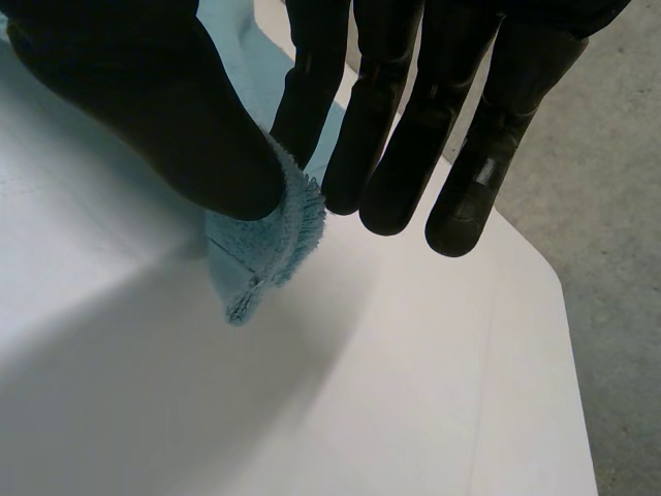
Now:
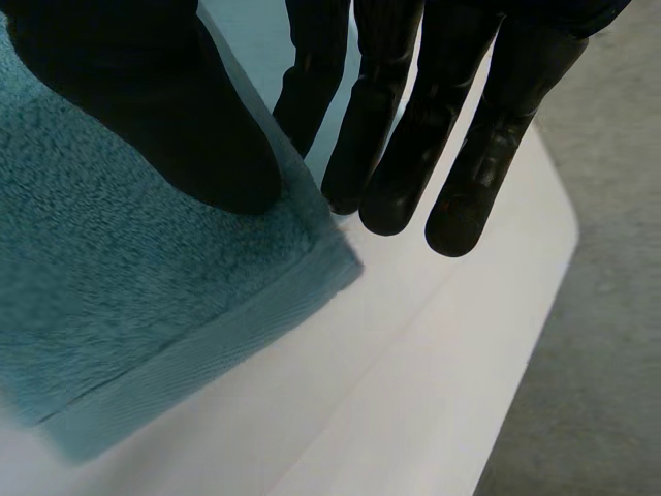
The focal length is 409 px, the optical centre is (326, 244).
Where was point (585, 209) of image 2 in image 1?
[553, 253]
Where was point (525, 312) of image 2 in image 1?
[557, 370]
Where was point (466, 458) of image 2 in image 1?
out of view
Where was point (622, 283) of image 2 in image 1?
[613, 310]
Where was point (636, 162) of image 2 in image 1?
[579, 202]
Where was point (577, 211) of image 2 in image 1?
[547, 257]
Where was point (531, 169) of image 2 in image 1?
[498, 234]
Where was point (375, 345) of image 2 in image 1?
[460, 461]
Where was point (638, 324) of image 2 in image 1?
[645, 344]
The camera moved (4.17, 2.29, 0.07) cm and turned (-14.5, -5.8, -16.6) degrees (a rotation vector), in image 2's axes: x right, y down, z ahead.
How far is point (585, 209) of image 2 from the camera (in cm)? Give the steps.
Match in image 1: (553, 253)
Lens distortion: small
Without the rotation = (553, 253) rotated by (14.5, 5.8, 16.6) degrees = (614, 223)
Parallax in x = 614 - 585 = 29 px
Pixels from centre = 614 - 326 = 288 px
Depth = (focal length * move right - pixels from centre * move ahead) / parallax = (409 * 4.17 - 288 * 0.07) / 29 = (1705.53 - 20.16) / 29 = 1685.37 / 29 = 58.1 cm
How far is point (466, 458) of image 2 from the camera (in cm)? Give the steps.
Match in image 1: out of view, so can't triangulate
Estimated depth ~ 29.3 cm
